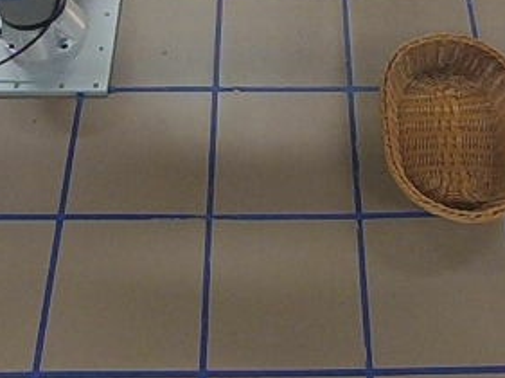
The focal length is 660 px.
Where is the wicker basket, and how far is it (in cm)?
(469, 155), 109.6 cm
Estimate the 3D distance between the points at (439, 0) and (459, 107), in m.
0.25
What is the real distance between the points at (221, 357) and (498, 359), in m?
0.40
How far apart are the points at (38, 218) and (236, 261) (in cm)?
32.6
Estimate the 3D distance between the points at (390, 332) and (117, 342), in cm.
40.1
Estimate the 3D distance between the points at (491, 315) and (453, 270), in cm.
8.3
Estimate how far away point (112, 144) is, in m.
1.13
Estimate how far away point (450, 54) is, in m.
1.17
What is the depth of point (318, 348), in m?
0.96
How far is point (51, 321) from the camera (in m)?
0.98
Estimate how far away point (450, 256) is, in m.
1.03
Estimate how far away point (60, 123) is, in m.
1.15
